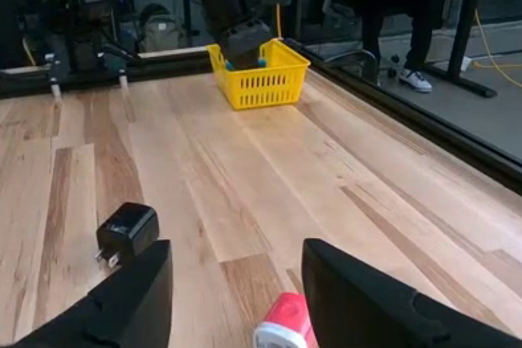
**Counting sideways only, which of the red-and-white plug at <282, 339> or the black plug at <126, 233> sits farther from the right side of the frame?**
the black plug

**Which half of a non-mirrored copy of this photo contains the black plug at <126, 233>, right or left?**
left

